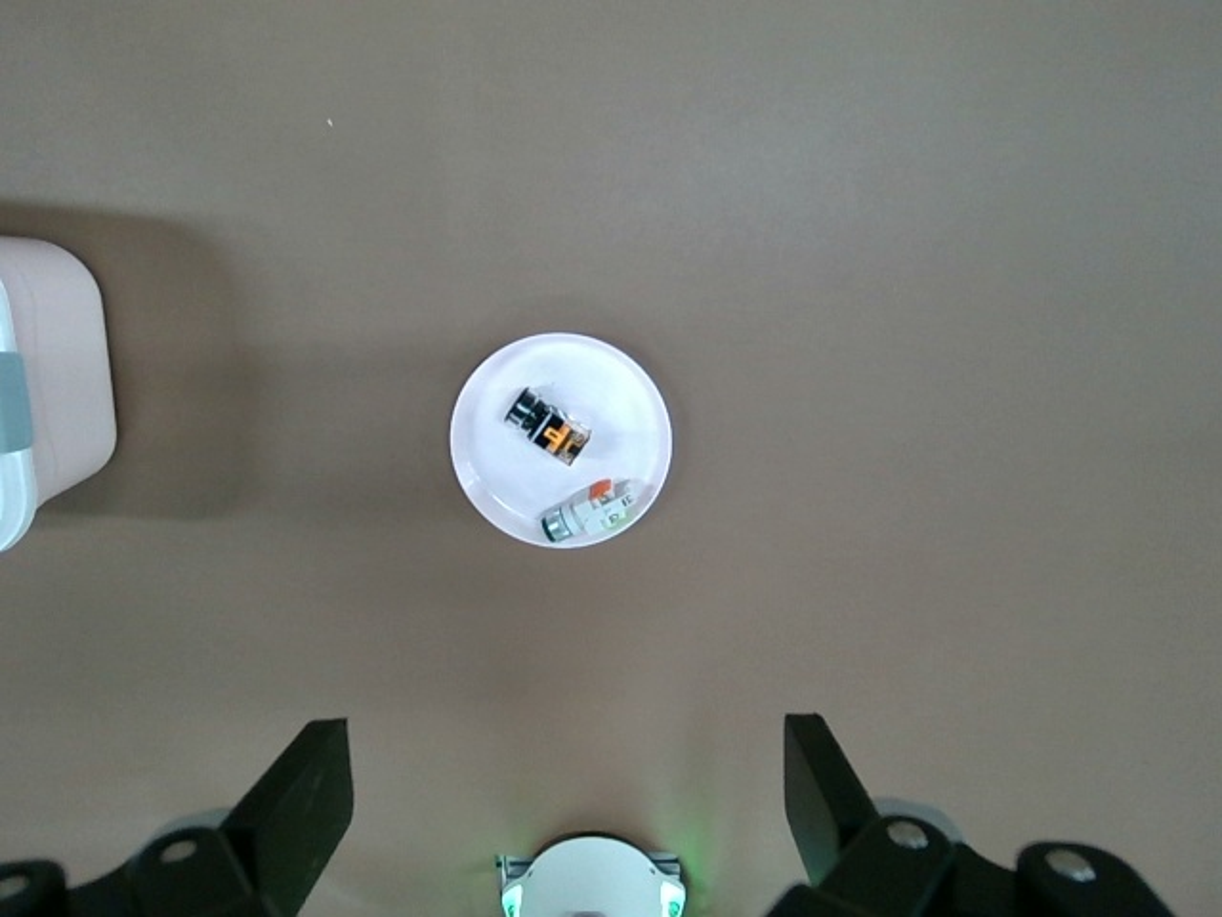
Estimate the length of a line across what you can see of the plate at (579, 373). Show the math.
True span ≈ 18.4 cm
Opposite edges: (451, 440), (671, 440)
Span in pixels = 671 - 451 = 220 px
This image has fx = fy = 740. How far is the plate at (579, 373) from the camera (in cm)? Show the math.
Depth = focal length * true span / span in pixels = 740 * 18.4 / 220 = 61.9 cm
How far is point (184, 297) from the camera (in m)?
0.602
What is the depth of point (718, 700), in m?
0.702
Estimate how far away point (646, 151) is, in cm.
57.0
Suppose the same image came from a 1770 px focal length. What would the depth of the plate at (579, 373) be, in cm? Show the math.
Depth = focal length * true span / span in pixels = 1770 * 18.4 / 220 = 148.0 cm
